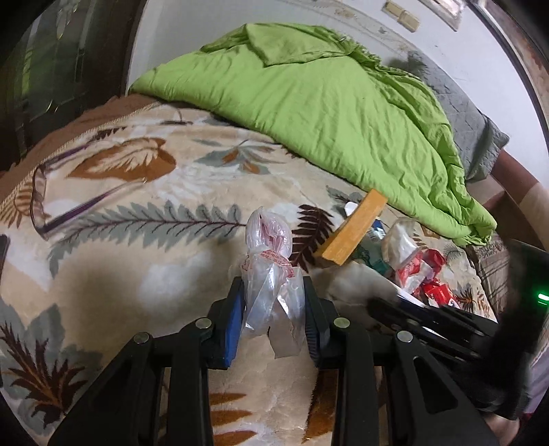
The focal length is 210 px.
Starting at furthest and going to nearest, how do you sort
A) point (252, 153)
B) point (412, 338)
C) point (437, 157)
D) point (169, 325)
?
1. point (437, 157)
2. point (252, 153)
3. point (169, 325)
4. point (412, 338)

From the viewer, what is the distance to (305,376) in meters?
0.14

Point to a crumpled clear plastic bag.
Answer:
(271, 261)

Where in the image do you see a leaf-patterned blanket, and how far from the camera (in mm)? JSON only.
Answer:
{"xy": [120, 220], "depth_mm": 178}

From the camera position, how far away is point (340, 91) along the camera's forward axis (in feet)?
1.45

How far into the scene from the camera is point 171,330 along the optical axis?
132 millimetres

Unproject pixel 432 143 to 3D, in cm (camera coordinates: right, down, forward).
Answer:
(57.8, -30.9, 55.6)

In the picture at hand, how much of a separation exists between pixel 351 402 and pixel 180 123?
18.15 inches

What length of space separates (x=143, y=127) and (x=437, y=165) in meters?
0.84

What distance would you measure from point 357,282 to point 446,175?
708 millimetres

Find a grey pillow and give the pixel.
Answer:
(470, 130)

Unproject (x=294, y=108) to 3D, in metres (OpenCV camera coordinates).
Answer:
(0.050, -0.273, 0.422)

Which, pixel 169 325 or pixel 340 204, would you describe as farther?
pixel 340 204

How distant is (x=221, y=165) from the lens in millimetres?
305

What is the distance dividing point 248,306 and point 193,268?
0.330ft

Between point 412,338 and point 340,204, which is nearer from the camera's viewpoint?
point 412,338

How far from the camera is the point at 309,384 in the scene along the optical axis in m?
0.14

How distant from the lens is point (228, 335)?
72mm

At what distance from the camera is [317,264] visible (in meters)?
0.25

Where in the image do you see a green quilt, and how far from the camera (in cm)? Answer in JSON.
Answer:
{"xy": [326, 96], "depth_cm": 43.0}

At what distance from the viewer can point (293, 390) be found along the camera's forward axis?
13.0cm
